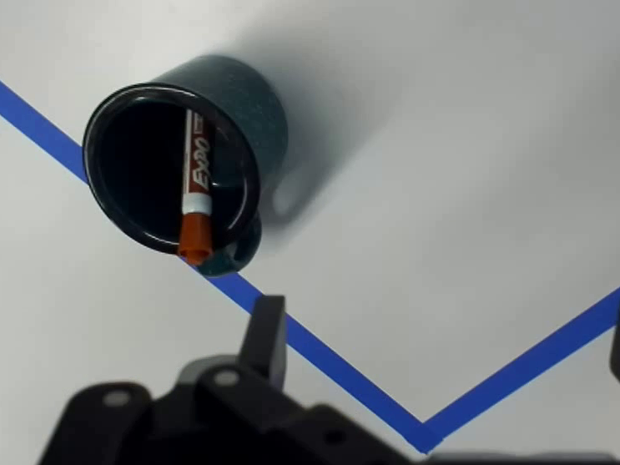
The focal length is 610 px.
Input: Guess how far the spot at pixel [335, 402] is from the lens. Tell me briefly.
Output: That's 50.9 cm.
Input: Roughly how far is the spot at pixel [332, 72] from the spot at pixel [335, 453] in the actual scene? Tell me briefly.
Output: It comes to 32.9 cm.
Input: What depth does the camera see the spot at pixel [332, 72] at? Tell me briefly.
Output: It's about 38.8 cm away.
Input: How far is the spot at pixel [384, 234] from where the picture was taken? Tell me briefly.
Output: Roughly 43.1 cm.
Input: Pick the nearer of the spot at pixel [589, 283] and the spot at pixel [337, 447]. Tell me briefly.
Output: The spot at pixel [337, 447], it seems.
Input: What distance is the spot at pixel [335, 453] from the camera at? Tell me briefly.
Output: 8.7 cm, roughly.
